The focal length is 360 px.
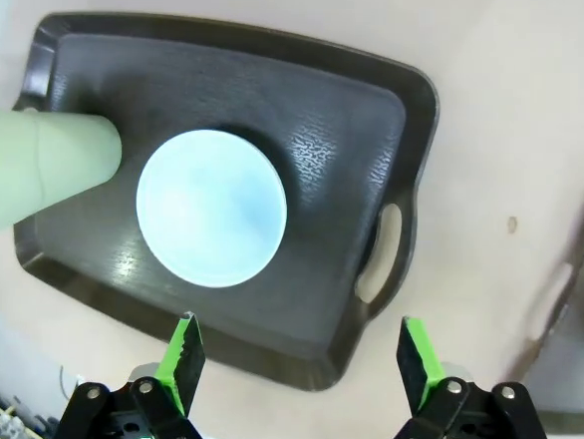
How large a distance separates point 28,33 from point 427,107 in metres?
0.427

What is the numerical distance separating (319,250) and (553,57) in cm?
26.9

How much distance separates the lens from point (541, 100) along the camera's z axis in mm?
241

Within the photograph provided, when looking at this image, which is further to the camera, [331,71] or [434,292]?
[434,292]

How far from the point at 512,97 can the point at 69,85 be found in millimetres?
411

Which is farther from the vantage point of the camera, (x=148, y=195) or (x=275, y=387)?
(x=275, y=387)

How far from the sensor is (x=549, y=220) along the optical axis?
0.263 m

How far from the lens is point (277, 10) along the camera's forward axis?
258mm

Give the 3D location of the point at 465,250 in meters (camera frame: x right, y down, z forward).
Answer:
(0.148, 0.026, 0.283)

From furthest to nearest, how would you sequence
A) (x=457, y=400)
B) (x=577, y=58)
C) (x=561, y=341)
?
1. (x=561, y=341)
2. (x=577, y=58)
3. (x=457, y=400)

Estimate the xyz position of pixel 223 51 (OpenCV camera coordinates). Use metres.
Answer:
(-0.056, -0.138, 0.272)

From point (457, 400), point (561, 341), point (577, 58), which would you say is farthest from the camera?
point (561, 341)

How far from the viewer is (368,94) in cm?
26.4

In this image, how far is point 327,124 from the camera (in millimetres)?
275

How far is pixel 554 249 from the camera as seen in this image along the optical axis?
0.268 m

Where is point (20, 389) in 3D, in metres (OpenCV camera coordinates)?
(-1.969, 1.221, 1.876)

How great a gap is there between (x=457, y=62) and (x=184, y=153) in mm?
220

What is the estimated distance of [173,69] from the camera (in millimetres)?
282

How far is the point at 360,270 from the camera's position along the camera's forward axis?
0.298m

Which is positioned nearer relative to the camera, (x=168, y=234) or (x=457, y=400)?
(x=457, y=400)

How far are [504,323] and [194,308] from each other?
0.299 m

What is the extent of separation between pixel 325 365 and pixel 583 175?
298 millimetres

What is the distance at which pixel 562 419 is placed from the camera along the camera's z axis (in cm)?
29.5
